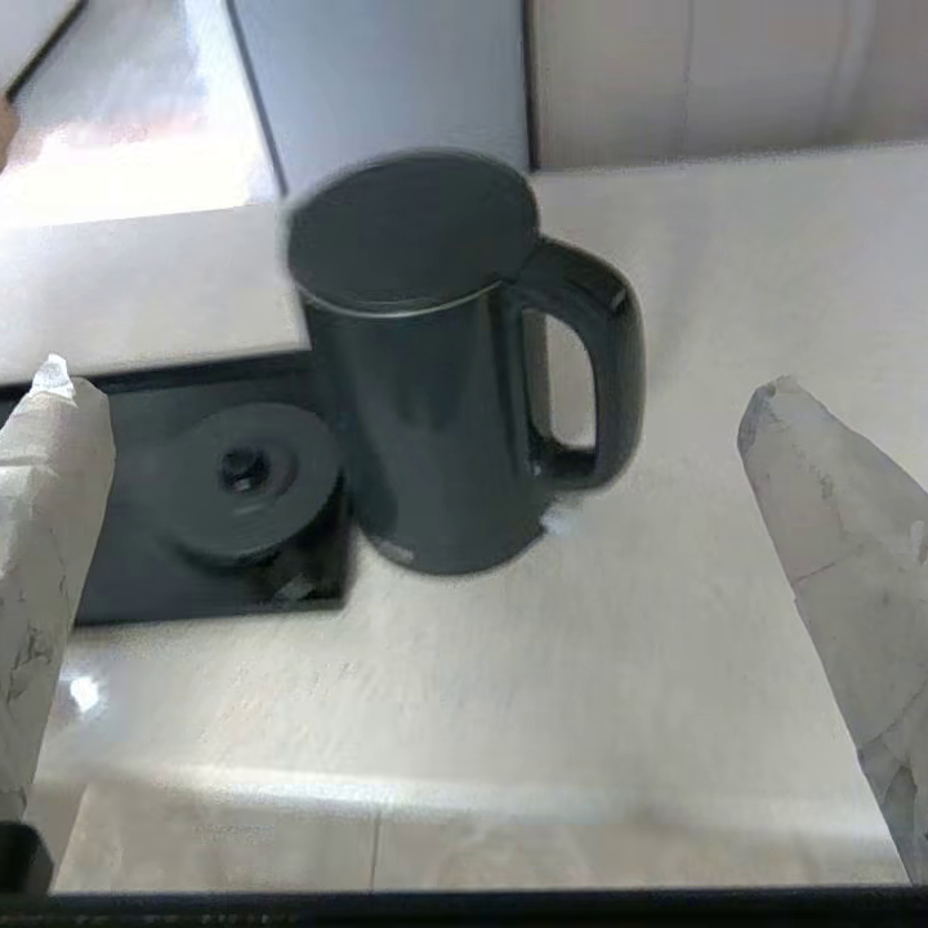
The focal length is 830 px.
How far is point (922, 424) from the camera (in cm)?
54.0
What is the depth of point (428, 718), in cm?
47.2
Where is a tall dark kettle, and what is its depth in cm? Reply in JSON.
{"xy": [423, 255], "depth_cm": 36.9}
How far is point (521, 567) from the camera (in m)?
0.526
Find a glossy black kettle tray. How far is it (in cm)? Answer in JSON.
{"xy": [154, 584], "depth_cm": 56.8}
